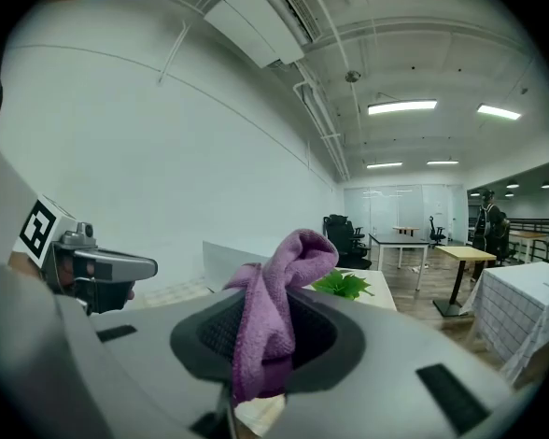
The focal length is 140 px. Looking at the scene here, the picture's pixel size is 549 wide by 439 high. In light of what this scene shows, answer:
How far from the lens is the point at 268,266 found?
0.104 metres

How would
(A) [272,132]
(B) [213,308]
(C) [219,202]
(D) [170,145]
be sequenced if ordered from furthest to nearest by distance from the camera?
1. (A) [272,132]
2. (C) [219,202]
3. (D) [170,145]
4. (B) [213,308]

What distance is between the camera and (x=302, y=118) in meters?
2.581

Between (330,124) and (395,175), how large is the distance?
3912mm

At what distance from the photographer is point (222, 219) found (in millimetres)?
1063

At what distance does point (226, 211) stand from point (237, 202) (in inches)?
5.94

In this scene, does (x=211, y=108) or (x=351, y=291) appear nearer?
(x=351, y=291)

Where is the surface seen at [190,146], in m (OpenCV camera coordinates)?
(-0.570, -0.500, 0.803)

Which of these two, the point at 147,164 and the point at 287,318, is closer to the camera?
the point at 287,318

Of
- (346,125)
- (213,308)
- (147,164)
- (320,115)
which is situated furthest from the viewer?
(346,125)

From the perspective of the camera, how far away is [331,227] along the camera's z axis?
2.442m

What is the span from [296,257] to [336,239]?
8.240 feet

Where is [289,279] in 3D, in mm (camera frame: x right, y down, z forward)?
(12, 46, 103)

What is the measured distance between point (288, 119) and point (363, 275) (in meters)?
2.432

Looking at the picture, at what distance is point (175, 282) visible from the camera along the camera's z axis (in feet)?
2.389

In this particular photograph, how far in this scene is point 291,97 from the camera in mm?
2110

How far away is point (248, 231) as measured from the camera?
51.83 inches

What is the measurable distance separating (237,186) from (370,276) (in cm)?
120.3

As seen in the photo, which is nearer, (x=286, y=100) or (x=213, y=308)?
(x=213, y=308)

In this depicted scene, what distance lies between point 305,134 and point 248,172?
83.51 inches

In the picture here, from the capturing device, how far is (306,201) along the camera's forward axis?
2.587 metres

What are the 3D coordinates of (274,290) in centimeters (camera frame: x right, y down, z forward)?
(0.0, 4.7, 8.6)

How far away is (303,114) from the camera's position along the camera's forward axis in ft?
8.507
